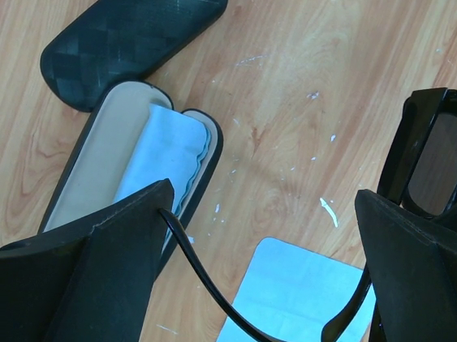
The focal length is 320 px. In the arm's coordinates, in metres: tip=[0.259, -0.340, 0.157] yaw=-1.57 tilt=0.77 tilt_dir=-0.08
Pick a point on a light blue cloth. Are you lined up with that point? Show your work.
Light blue cloth: at (295, 288)
Going straight down, the gripper lands at: (254, 153)
Offset right in the image: about 0.043 m
Offset up in the image: about -0.135 m
Image right, in the arm's axes = (cos(yaw), sin(yaw)) = (cos(-1.57), sin(-1.57)) = (0.001, -1.000)
Image up, in the arm's axes = (-sin(yaw), cos(yaw)) = (1.000, 0.001)
Move = offset right * image right + offset up * image up = 0.043 * (0.001, -1.000) + (-0.135) * (1.000, 0.001) = (-0.135, -0.043) m
Target = tip + move = (0.259, -0.340) + (-0.135, -0.043) = (0.124, -0.383) m
Distance to move = sqrt((-0.135)^2 + (-0.043)^2) = 0.142 m
Lined up (within 0.02 m)? 0.142 >= 0.02, so no
